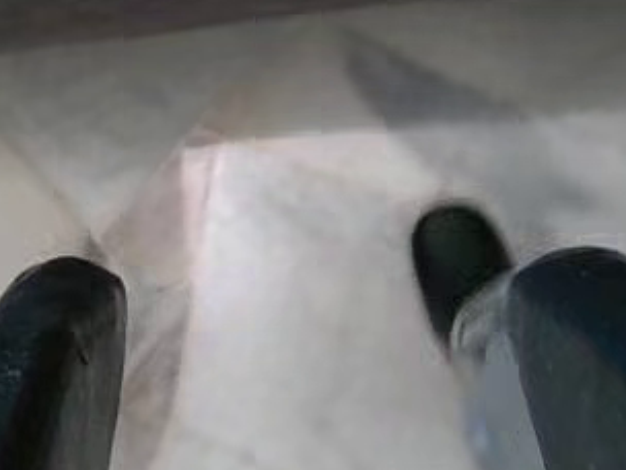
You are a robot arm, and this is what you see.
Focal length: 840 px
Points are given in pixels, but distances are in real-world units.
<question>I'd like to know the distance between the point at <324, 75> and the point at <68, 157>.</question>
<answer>about 0.215 m</answer>
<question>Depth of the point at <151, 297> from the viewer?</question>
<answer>about 0.664 m</answer>
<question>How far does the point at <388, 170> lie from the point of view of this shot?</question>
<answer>about 0.638 m</answer>
